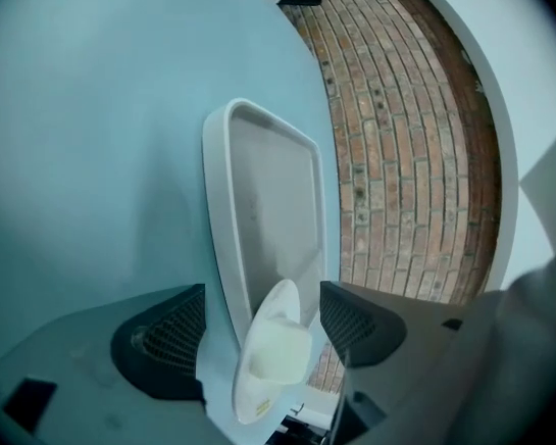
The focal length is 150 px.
Taking depth into account, the spot at pixel [246, 212] and the tray at [271, 184] are 5.3 centimeters apart.
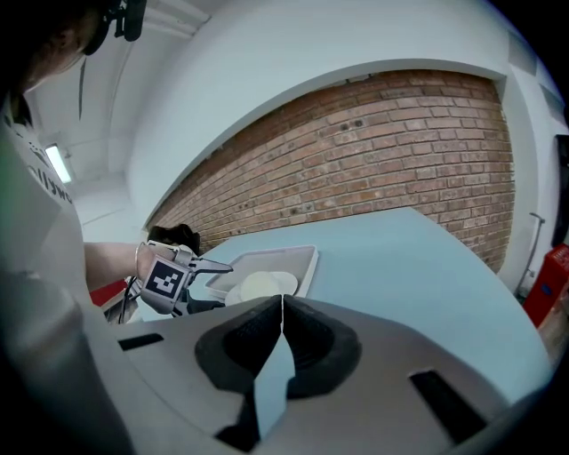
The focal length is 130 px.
Taking depth into account, the spot at pixel [288, 271] and the spot at pixel [307, 261] are 5.9 centimeters apart.
